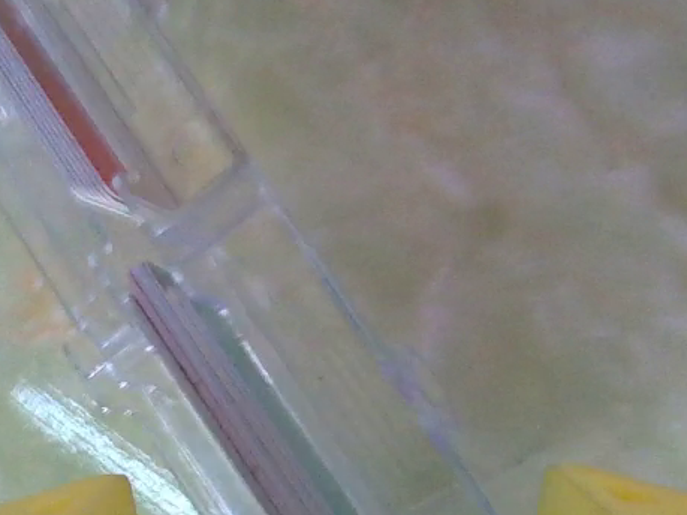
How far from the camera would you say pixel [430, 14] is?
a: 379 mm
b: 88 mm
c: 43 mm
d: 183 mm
d
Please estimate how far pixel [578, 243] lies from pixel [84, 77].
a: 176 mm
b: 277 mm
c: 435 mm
a
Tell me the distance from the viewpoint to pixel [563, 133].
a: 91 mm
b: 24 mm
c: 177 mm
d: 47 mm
c
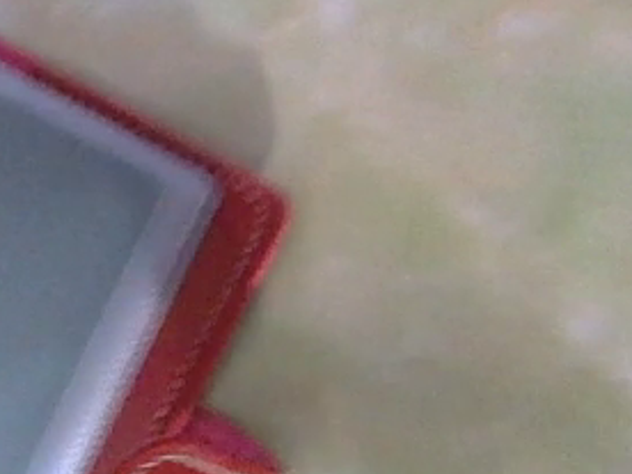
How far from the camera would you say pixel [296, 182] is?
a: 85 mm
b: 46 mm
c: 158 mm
c
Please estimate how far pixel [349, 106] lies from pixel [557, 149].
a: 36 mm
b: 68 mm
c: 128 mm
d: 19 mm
a
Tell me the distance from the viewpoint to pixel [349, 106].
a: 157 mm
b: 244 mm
a
